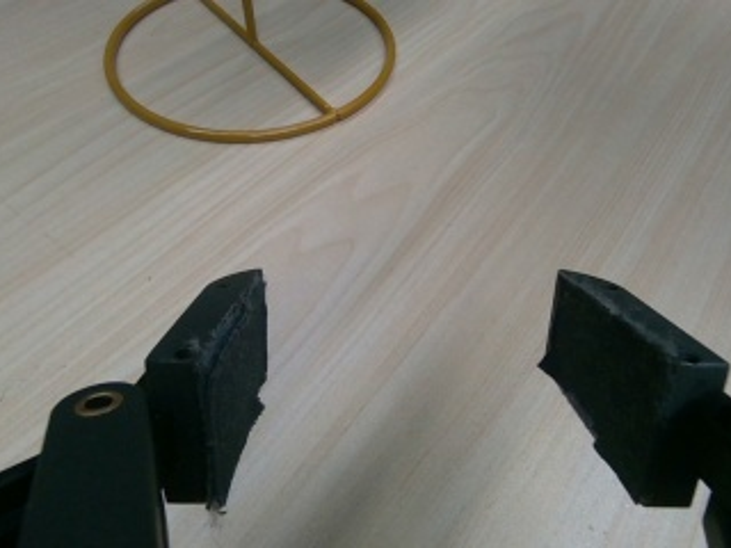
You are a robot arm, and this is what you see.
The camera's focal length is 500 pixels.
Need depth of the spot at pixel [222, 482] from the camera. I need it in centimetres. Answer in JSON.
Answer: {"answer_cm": 7.5}
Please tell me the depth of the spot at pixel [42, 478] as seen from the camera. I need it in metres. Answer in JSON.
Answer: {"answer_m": 0.054}
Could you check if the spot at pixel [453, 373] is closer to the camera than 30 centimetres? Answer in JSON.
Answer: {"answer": true}
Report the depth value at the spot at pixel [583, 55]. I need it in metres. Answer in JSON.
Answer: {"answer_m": 0.295}
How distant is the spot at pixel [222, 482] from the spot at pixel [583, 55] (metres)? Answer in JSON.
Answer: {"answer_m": 0.313}
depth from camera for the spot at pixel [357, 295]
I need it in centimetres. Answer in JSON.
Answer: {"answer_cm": 19.8}
